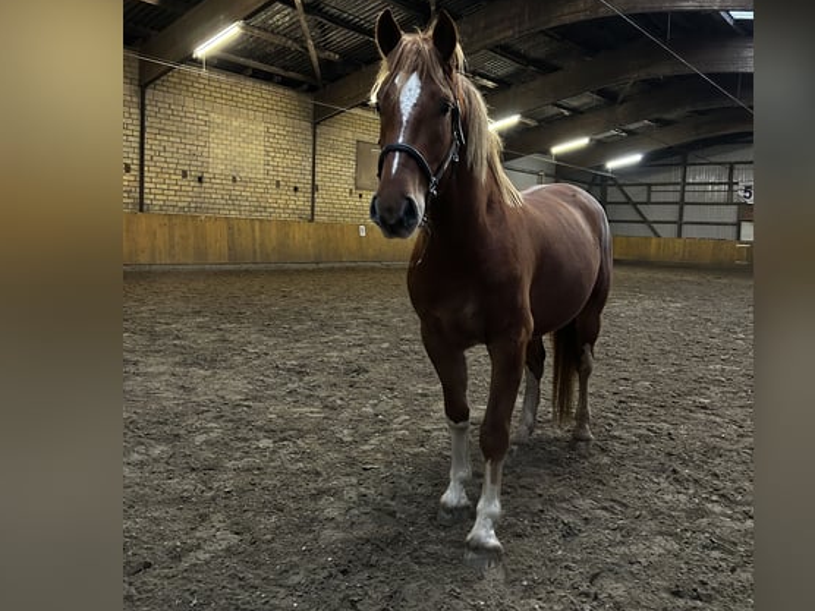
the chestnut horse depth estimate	2.4 m.
